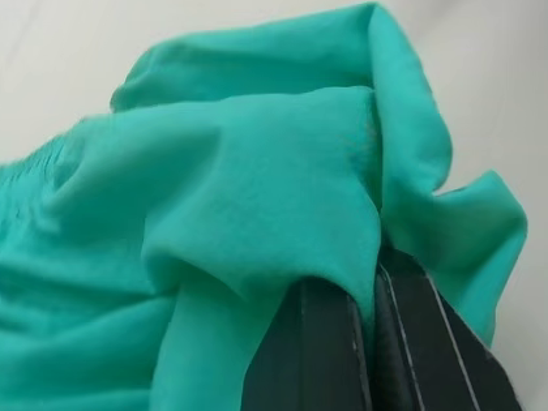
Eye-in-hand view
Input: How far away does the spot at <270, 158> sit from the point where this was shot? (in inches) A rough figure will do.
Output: 4
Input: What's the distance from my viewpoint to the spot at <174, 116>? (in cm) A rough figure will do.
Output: 12
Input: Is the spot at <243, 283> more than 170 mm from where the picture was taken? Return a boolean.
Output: false
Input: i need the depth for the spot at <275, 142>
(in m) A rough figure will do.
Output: 0.09
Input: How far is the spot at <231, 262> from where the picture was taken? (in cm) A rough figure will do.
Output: 9
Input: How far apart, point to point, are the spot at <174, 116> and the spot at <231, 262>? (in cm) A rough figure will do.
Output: 4
